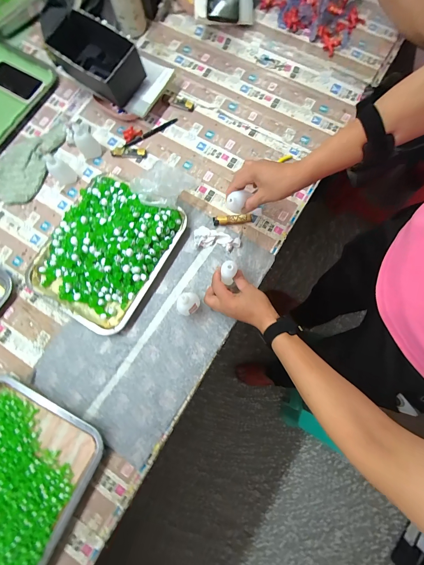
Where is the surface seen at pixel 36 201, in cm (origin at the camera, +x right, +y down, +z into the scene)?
(-39.2, -18.0, 57.0)

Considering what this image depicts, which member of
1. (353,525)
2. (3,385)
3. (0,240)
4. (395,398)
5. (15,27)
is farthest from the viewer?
(353,525)

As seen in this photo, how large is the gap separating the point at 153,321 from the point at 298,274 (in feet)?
3.088

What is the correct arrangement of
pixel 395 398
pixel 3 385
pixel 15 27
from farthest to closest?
pixel 15 27 → pixel 3 385 → pixel 395 398

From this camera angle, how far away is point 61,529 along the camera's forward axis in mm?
431

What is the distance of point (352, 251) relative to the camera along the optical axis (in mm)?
593

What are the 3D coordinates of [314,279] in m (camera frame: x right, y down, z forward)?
(0.476, -0.012, 1.188)

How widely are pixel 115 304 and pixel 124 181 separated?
26.6 cm

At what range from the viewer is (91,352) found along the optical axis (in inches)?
19.72

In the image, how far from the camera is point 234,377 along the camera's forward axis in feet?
3.644

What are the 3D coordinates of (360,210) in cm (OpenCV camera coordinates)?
(68.3, -33.0, 117.8)

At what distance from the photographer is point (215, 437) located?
3.539 feet

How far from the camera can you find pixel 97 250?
0.493 meters

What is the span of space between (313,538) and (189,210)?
1321mm

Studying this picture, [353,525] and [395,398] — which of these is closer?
[395,398]

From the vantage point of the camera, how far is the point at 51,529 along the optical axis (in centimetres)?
43.3

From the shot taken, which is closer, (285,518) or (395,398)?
(395,398)

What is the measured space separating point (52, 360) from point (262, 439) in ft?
3.046

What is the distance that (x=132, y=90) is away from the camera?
1.838 feet

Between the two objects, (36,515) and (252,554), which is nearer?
(36,515)

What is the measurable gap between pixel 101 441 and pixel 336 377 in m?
0.410

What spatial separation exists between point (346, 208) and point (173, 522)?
1540 mm

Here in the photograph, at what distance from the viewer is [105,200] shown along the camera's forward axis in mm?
530
